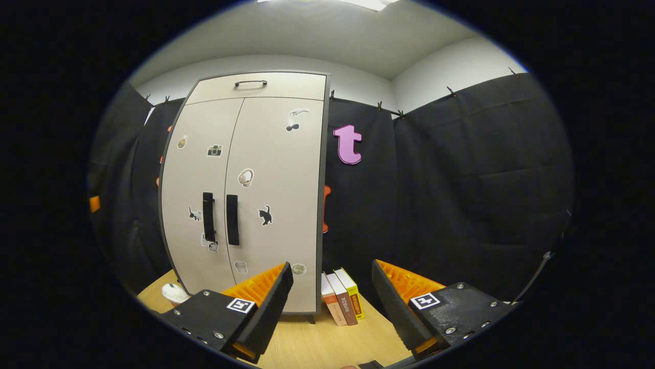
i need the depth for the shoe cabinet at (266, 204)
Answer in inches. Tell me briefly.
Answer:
In this image, the depth of the shoe cabinet at (266, 204) is roughly 16.7 inches.
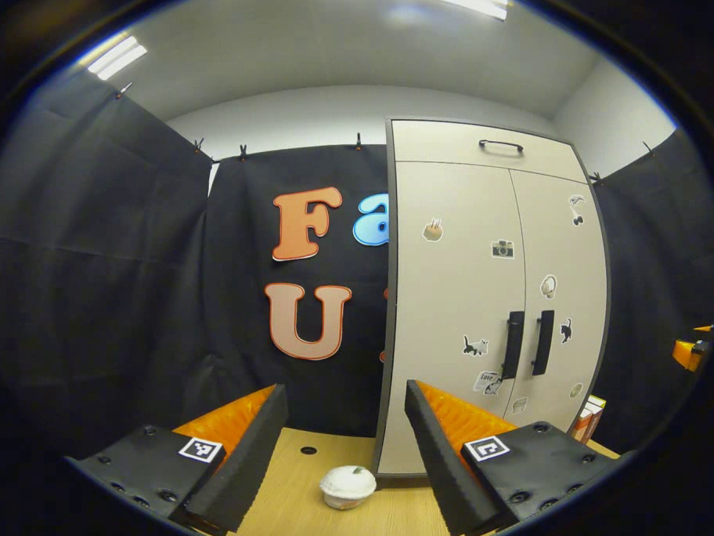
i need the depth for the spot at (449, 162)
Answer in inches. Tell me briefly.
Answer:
In this image, the depth of the spot at (449, 162) is roughly 18.4 inches.
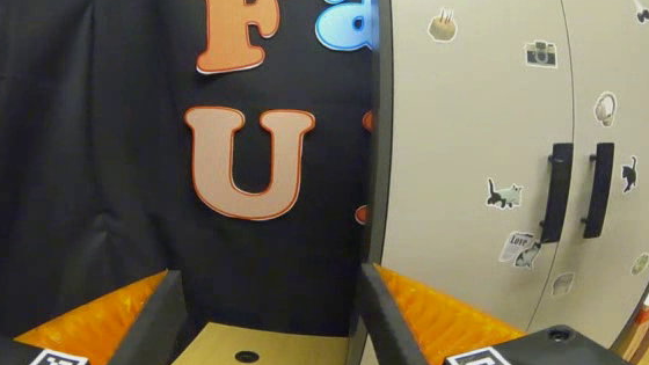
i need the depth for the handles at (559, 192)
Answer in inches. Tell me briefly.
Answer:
In this image, the depth of the handles at (559, 192) is roughly 16.8 inches.
